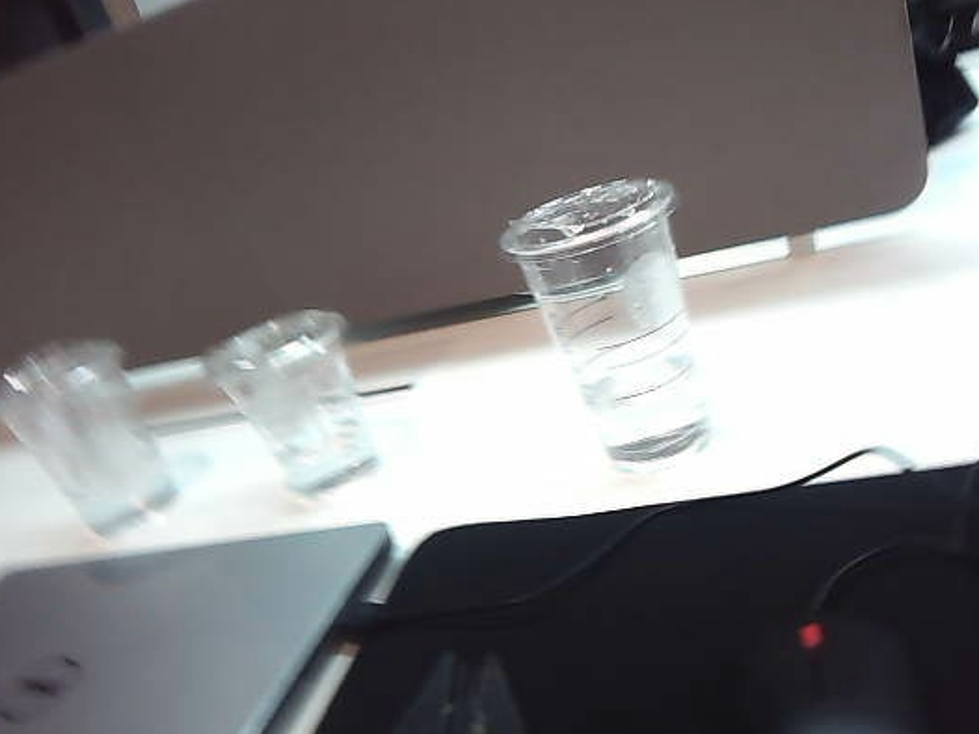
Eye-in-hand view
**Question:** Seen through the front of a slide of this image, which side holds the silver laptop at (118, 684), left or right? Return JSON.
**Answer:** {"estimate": "left"}

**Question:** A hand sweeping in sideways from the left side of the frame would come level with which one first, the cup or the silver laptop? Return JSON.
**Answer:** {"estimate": "the silver laptop"}

